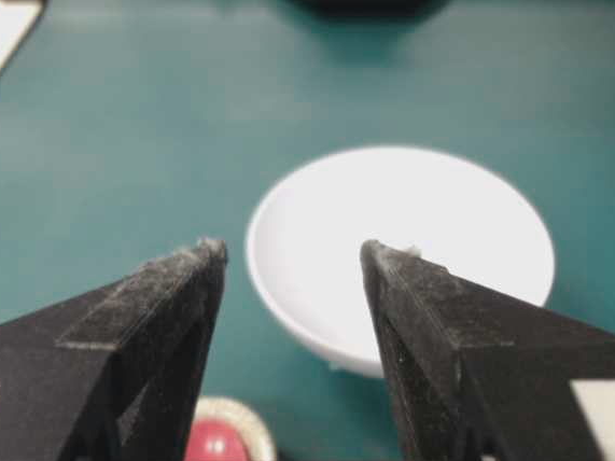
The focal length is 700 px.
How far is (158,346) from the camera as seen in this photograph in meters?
0.105

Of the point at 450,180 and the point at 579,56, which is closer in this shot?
the point at 450,180

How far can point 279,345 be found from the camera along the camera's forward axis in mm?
394

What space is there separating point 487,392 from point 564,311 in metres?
0.357

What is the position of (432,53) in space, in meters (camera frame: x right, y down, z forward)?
(0.113, -0.160, 0.633)

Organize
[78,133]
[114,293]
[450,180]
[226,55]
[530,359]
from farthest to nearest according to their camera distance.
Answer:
[226,55] > [78,133] > [450,180] > [114,293] > [530,359]

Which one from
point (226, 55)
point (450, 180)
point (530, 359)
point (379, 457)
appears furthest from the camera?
point (226, 55)

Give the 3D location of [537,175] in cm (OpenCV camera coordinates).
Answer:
(16.6, -4.0, 50.3)

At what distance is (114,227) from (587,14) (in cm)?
50.0

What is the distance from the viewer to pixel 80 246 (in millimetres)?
456

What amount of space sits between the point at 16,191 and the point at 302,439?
286 mm

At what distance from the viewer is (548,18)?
678mm

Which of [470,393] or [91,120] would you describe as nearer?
[470,393]

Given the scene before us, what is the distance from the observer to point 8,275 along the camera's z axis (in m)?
0.438

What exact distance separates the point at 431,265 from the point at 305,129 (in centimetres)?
42.8

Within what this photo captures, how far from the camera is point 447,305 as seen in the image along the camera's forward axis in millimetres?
105

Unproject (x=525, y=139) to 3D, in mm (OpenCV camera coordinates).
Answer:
(166, -70, 536)

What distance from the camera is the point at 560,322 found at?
9.5cm

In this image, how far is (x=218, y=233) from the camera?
46.3 cm

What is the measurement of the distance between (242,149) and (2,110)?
0.211 m

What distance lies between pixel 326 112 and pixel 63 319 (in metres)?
0.483

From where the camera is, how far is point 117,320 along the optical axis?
98 mm
